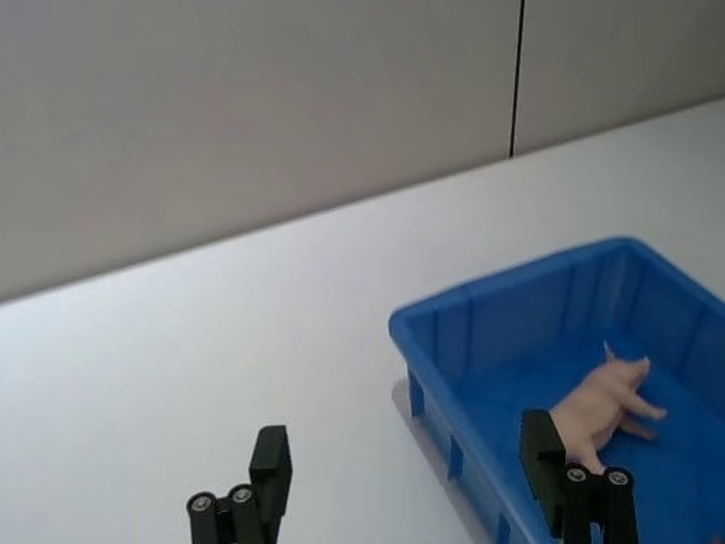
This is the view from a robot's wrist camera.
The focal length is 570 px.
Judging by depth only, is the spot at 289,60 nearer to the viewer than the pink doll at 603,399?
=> Nope.
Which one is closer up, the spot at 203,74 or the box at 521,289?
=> The box at 521,289.
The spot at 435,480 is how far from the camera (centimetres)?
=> 32.8 centimetres.
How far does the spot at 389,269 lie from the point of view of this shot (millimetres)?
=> 474 millimetres.
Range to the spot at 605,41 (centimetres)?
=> 57.9 centimetres.
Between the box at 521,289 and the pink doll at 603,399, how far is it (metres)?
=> 0.077 metres.
